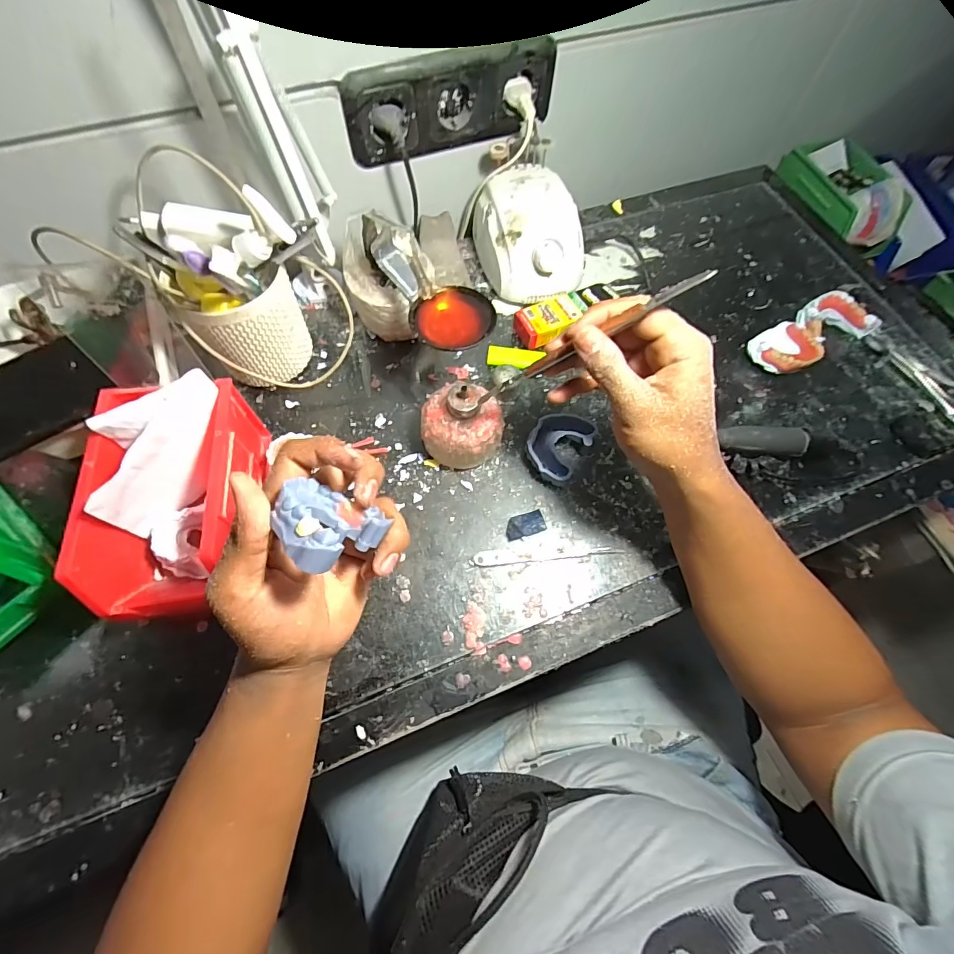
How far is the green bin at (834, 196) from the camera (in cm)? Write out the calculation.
Edges: (793, 149), (893, 240)
Actual size ≈ 19.4 cm
Apparent size = sqrt((893 - 793)^2 + (240 - 149)^2) = 135 px
Focal length ≈ 440 px
Depth = focal length * actual size / apparent size = 440 * 19.4 / 135 = 63.2 cm
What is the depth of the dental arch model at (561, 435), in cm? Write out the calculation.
Edges: (582, 418), (541, 479)
Actual size ≈ 7.1 cm
Apparent size = sqrt((582 - 541)^2 + (479 - 418)^2) = 73 px
Depth = focal length * actual size / apparent size = 440 * 7.1 / 73 = 42.8 cm
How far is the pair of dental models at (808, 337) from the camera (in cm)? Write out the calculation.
Edges: (751, 362), (864, 306)
Actual size ≈ 13.9 cm
Apparent size = sqrt((864 - 751)^2 + (362 - 306)^2) = 126 px
Depth = focal length * actual size / apparent size = 440 * 13.9 / 126 = 48.5 cm
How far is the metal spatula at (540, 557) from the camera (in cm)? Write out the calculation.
Edges: (472, 564), (624, 550)
Actual size ≈ 13.7 cm
Apparent size = sqrt((624 - 472)^2 + (564 - 550)^2) = 153 px
Depth = focal length * actual size / apparent size = 440 * 13.7 / 153 = 39.4 cm
